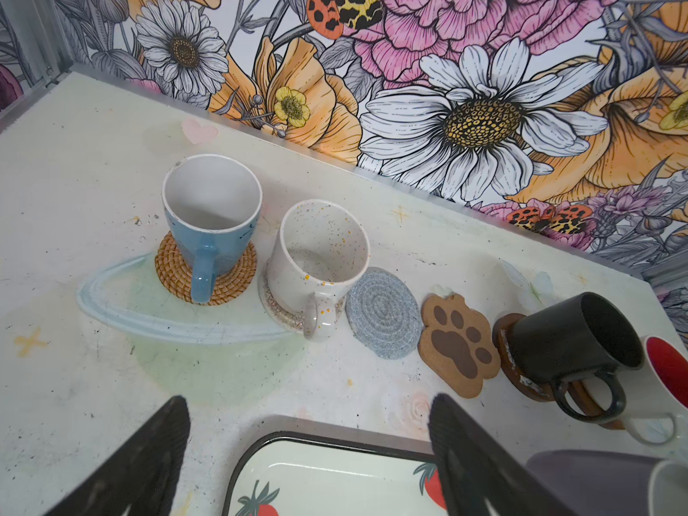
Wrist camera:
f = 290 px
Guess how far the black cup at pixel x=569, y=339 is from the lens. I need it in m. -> 0.359 m.
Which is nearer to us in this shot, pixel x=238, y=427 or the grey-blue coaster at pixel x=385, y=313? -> Pixel x=238, y=427.
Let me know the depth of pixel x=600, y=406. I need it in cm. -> 42.9 cm.
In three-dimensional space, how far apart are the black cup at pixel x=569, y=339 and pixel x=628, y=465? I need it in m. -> 0.159 m.
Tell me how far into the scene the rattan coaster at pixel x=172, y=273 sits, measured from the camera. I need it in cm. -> 28.9 cm.
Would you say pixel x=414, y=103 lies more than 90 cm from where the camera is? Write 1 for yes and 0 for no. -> 0
